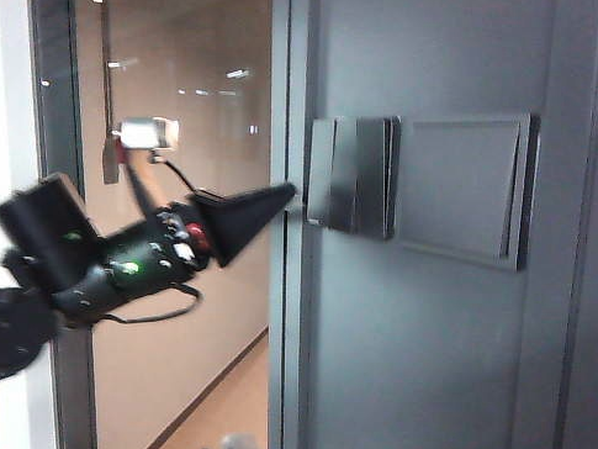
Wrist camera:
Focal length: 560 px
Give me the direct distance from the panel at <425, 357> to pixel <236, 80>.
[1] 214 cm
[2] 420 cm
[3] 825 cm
[1]

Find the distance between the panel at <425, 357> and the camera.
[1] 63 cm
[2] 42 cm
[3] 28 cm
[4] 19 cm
[2]

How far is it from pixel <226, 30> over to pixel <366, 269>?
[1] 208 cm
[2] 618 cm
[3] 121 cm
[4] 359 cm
[1]

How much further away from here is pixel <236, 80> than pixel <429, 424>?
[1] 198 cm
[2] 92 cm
[1]

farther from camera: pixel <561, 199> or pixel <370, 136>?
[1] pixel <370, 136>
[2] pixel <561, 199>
[1]

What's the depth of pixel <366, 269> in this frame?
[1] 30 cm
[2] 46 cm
[2]

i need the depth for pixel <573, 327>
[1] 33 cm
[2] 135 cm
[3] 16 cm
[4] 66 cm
[1]

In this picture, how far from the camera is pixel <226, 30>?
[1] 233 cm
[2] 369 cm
[1]

